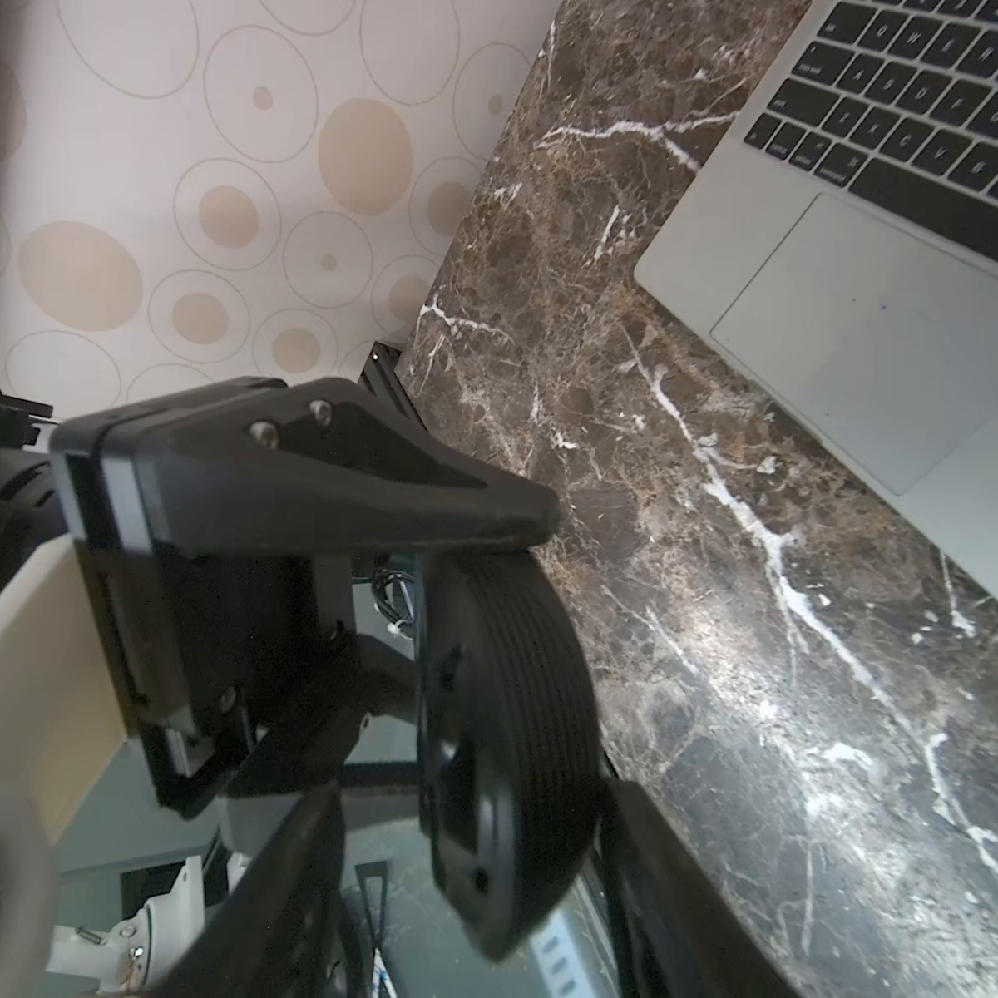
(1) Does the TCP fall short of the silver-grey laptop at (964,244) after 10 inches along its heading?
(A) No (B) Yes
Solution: A
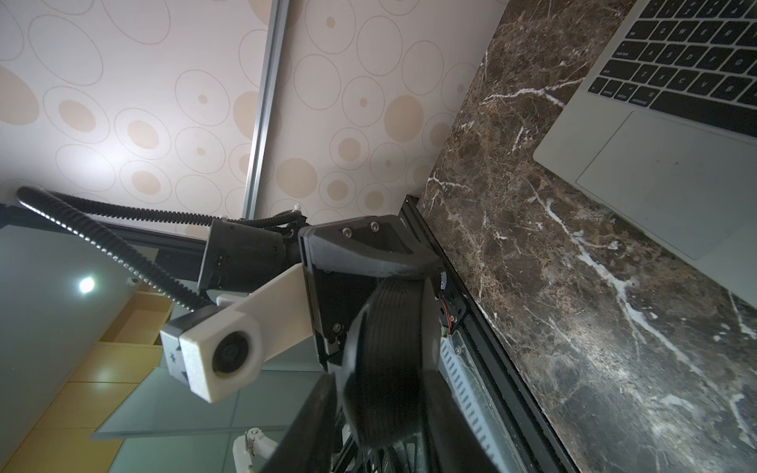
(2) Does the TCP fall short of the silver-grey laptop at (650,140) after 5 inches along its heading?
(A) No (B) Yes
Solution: B
